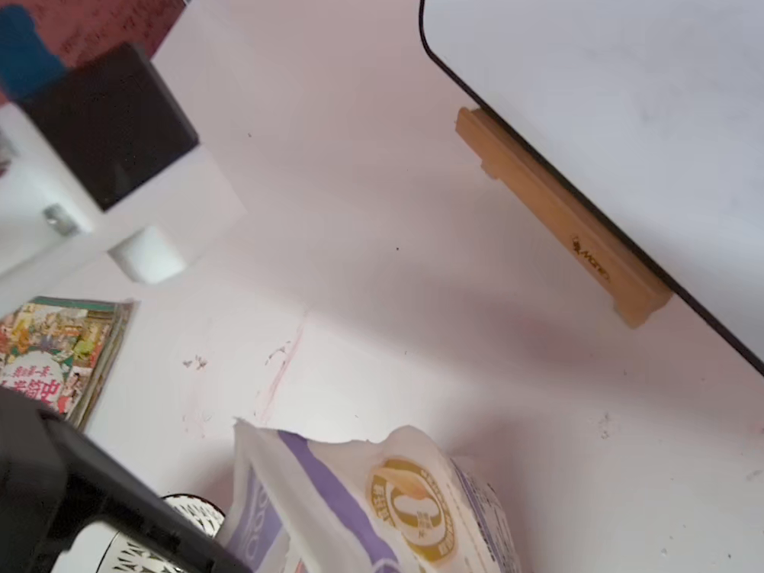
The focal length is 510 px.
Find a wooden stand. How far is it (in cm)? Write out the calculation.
Location: (556, 212)
Edges: (463, 107), (654, 313)
Size in pixels = sqrt((654 - 463)^2 + (313 - 107)^2) = 281 px
Real size: about 19.6 cm
Depth = focal length * real size / size in pixels = 510 * 19.6 / 281 = 35.6 cm
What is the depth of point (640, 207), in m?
0.294
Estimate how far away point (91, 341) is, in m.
0.497
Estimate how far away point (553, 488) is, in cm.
32.0
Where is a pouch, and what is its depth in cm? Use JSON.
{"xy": [430, 531], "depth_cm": 18.8}
